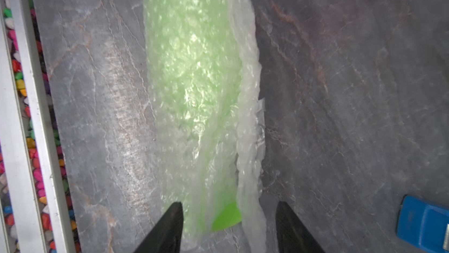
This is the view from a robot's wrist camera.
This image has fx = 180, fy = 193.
(1) If you want to line up with the blue tape dispenser at (440, 233), is it a left or a right move?
Solution: right
(2) Would the blue tape dispenser at (440, 233) remain out ahead of the end effector after it moves 0.03 metres forward? Return a boolean.
Solution: true
(3) vertical distance from gripper axis to the blue tape dispenser at (440, 233) (tool frame) (m)? Round it.
Solution: 0.11 down
